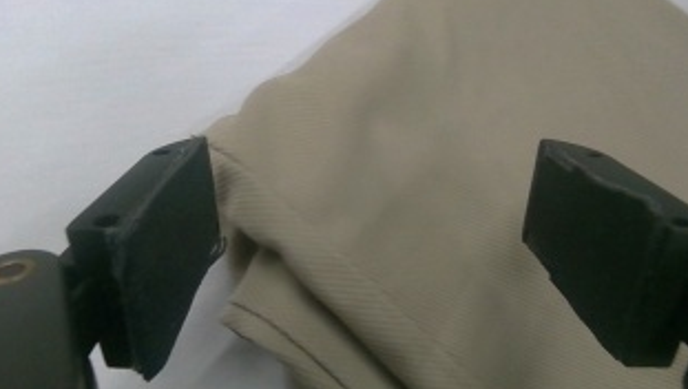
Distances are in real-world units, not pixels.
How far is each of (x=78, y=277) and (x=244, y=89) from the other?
9.1cm

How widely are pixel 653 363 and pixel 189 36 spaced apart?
0.150 meters

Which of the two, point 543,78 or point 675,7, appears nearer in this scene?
point 543,78

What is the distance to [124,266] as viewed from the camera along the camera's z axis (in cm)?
7.1

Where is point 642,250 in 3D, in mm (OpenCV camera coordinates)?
(47, 9, 75)

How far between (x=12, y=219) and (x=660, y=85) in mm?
194

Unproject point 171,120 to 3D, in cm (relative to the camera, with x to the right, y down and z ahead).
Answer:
(-5.1, -2.2, 14.3)

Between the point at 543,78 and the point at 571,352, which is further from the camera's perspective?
the point at 543,78

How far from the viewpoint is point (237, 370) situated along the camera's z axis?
0.117 meters

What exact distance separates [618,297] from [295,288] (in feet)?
0.186

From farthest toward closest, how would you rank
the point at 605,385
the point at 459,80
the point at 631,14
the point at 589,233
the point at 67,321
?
the point at 631,14 → the point at 459,80 → the point at 605,385 → the point at 589,233 → the point at 67,321

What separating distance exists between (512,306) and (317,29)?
0.356 ft

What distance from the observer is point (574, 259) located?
0.092 meters

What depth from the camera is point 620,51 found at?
15.7 centimetres

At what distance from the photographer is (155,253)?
0.262 ft

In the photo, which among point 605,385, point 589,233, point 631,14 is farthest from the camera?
point 631,14

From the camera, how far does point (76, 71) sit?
145mm

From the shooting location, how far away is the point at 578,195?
9.2 cm

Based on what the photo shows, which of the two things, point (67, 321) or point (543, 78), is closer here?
point (67, 321)

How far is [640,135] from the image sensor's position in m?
0.145

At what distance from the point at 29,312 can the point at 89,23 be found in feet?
0.399

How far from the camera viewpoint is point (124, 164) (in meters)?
0.135

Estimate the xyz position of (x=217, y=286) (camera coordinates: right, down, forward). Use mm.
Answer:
(-31, 23, 118)
